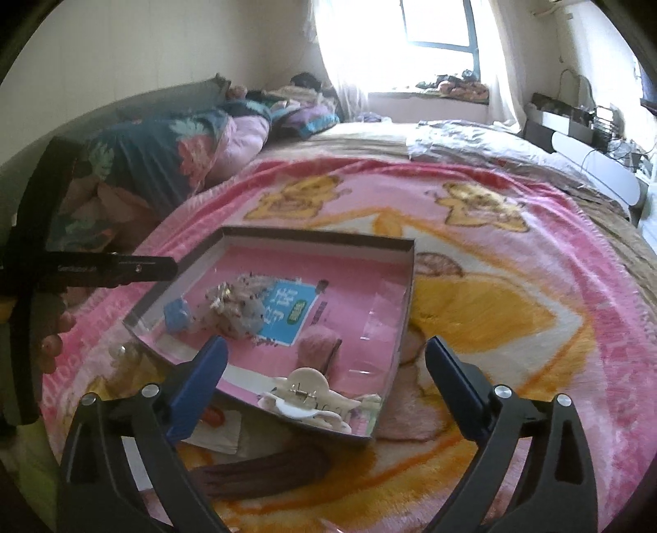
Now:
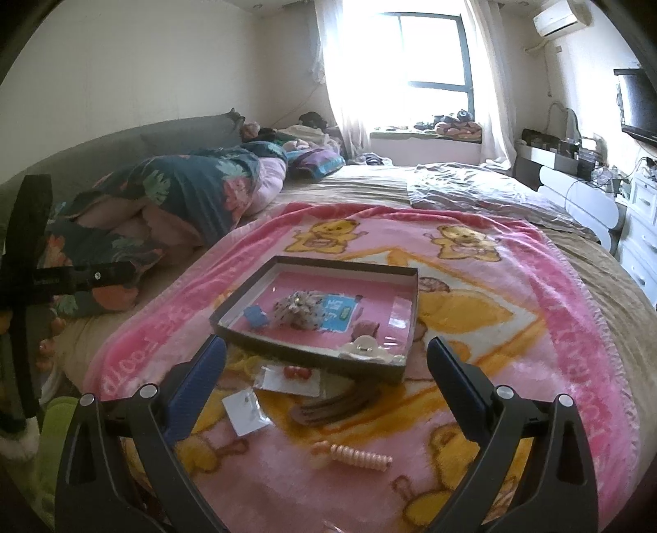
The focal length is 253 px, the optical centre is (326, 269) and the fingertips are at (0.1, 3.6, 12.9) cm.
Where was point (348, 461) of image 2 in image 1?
out of view
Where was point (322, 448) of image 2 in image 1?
out of view
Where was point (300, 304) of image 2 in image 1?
[228, 300]
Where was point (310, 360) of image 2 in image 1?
[223, 398]
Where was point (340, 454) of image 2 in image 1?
out of view
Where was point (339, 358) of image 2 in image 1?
[261, 409]
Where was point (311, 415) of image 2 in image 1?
[219, 486]
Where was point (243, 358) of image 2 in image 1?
[153, 378]
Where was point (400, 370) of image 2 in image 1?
[364, 441]
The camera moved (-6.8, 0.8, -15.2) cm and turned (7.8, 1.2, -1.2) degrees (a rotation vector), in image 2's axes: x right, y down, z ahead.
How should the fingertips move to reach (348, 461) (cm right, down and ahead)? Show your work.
In image 1: out of view, so can't triangulate
Estimated depth ≈ 19.1 cm
Right of the camera ≈ 2.1 cm
Down from the camera ≈ 18.6 cm
From the fingertips = (right, down, depth) - fingertips = (2.1, 18.6, 19.1) - (0.1, 3.6, 12.9) = (2.0, 15.0, 6.2) cm
Would the fingertips close on that exact spot? no
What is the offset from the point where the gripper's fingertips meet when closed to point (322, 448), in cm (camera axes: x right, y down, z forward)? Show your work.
In image 1: out of view, so can't triangulate
Estimated depth ≈ 20.3 cm
Right of the camera ≈ -0.3 cm
Down from the camera ≈ 17.7 cm
From the fingertips = (right, down, depth) - fingertips = (-0.3, 17.7, 20.3) - (0.1, 3.6, 12.9) = (-0.4, 14.1, 7.4) cm
Would the fingertips close on that exact spot? no
